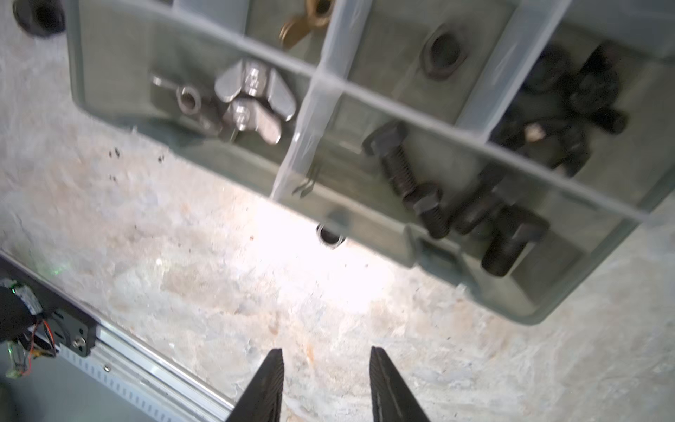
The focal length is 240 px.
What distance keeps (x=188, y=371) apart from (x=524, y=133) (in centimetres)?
39.7

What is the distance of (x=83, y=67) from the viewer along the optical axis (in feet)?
0.469

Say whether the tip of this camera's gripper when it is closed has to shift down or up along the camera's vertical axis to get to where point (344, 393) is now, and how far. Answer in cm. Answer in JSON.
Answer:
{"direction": "down", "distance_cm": 11.1}

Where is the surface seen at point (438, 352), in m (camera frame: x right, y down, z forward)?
(0.096, 0.101, 0.203)

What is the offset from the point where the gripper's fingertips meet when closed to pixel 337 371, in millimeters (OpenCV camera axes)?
(13, 86, 144)

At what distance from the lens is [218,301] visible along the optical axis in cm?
24.6

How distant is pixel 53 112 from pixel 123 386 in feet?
1.118

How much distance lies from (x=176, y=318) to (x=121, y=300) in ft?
0.261

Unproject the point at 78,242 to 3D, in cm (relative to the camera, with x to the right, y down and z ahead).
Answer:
(-28.2, 1.5, 26.8)

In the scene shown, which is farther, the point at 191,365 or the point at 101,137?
the point at 191,365

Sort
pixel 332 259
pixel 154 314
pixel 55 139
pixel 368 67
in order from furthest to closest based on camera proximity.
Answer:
1. pixel 154 314
2. pixel 55 139
3. pixel 332 259
4. pixel 368 67

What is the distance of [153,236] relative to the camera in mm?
238

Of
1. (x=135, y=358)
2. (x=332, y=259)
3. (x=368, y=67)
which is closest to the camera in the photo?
(x=368, y=67)

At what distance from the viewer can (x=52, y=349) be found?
33.5 cm

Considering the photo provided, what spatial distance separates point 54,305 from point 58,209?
13.5 cm

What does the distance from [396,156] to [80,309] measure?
422 millimetres

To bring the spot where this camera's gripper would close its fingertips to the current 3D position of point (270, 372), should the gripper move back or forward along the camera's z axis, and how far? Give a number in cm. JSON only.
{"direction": "back", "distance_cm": 1.8}

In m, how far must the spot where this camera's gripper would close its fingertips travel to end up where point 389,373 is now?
0.029

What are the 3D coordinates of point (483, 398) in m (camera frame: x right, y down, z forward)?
(0.139, 0.141, 0.207)

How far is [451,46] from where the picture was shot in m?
0.129

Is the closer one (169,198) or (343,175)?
(343,175)

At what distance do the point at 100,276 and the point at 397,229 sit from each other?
0.342 meters

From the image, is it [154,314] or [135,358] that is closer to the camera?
[154,314]

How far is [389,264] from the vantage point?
187 mm

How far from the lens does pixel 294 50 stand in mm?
151

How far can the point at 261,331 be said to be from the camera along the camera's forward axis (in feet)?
0.803

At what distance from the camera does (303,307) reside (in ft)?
0.728
